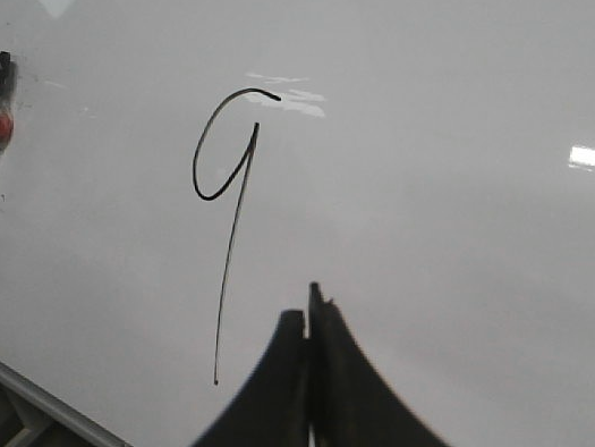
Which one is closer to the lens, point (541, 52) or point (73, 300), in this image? point (541, 52)
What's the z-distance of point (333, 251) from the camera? 0.379 m
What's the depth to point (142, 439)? 0.473 m
